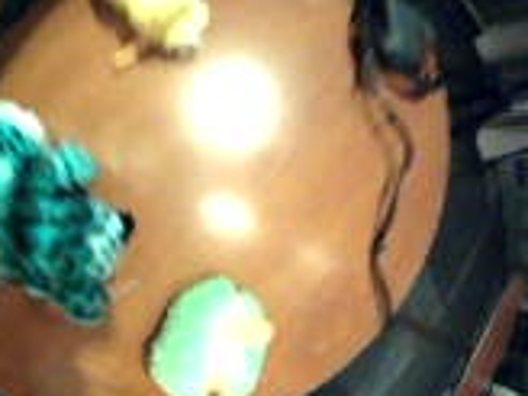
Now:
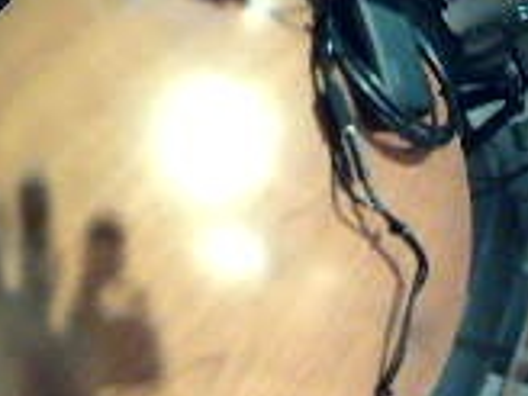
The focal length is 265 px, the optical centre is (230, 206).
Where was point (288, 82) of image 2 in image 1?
[329, 27]
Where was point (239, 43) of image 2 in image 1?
out of view
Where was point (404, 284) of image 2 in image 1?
[384, 184]
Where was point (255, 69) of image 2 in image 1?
[313, 12]
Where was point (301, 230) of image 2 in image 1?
[322, 106]
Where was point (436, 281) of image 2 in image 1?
[409, 200]
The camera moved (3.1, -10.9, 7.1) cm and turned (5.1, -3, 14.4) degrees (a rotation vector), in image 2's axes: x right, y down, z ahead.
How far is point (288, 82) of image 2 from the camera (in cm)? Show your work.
Same point in image 1: (329, 27)
Lens distortion: too large to triangulate
Depth by eye: about 17.2 cm
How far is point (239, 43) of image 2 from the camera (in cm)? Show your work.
Same point in image 1: out of view, so can't triangulate
Depth by eye: about 16.7 cm
